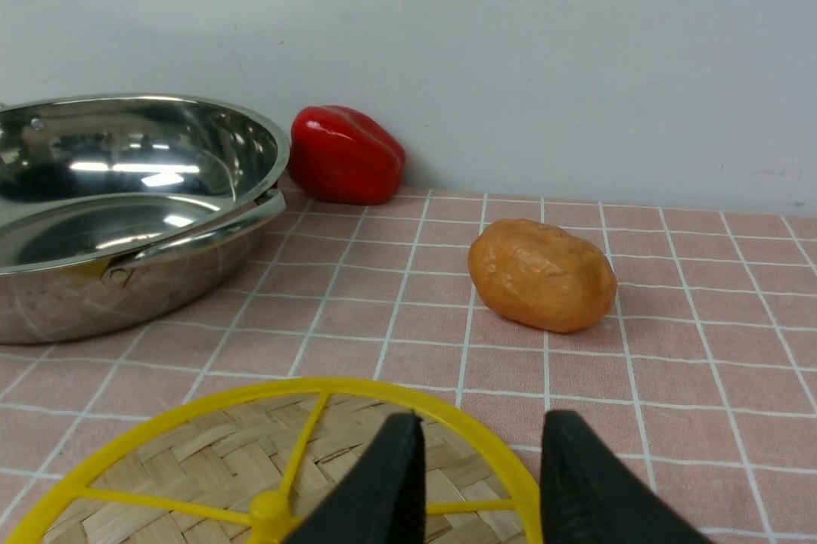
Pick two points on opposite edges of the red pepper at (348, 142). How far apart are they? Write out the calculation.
Real size ≈ 6.9 cm
Opposite edges: (341, 203), (352, 109)
Size in pixels = √((352 − 341)² + (203 − 109)²) = 95 px
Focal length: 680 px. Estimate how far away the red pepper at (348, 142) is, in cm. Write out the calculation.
Distance from the camera = focal length × real size / size in pixels = 680 × 6.9 / 95 = 49.4 cm
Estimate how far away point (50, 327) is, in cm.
36.4
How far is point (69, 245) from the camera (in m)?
0.480
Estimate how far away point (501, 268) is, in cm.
37.9
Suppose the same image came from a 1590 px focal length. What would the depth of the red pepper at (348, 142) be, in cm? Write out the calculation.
Distance from the camera = focal length × real size / size in pixels = 1590 × 6.9 / 95 = 115.5 cm
